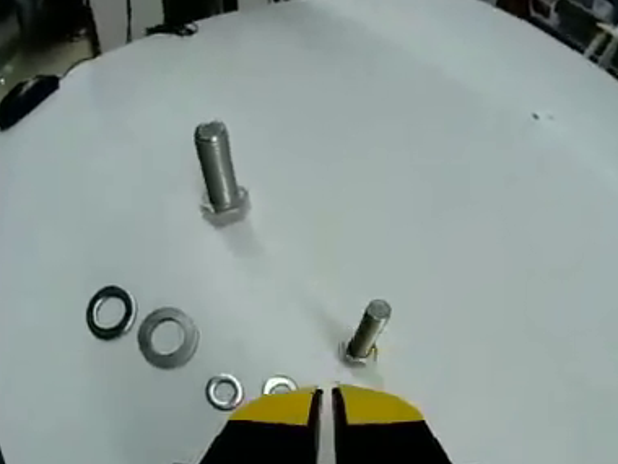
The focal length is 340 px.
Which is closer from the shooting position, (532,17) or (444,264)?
(444,264)

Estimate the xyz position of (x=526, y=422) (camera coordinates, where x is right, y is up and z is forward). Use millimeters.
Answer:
(123, -108, 146)

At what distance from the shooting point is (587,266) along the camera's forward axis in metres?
0.21

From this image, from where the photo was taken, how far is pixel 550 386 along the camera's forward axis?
0.16 metres

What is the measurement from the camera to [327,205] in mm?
235

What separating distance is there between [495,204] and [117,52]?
53.8 centimetres

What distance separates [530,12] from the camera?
2770 millimetres

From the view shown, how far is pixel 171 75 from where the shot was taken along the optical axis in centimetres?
35.7

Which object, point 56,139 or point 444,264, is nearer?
point 444,264

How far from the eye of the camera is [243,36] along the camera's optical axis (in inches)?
16.86

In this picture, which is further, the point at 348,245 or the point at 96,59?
the point at 96,59

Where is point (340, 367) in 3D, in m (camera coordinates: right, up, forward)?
(0.016, -0.070, 0.169)

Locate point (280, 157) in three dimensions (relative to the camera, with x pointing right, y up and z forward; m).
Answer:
(-0.022, 0.058, 0.265)

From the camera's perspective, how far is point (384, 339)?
17.9cm

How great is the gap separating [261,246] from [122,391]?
0.397 ft

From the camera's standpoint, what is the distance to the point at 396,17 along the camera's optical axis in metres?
0.52

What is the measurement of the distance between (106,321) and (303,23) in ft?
1.60

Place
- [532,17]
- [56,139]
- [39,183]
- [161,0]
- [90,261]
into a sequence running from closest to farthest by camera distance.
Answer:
[90,261] < [39,183] < [56,139] < [161,0] < [532,17]

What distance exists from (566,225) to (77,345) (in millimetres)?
373

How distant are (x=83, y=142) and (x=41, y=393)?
0.24 metres

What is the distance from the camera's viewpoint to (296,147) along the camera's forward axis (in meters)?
0.27

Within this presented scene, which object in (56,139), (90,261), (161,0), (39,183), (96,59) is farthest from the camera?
(161,0)

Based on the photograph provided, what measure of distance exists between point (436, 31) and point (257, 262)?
522 mm
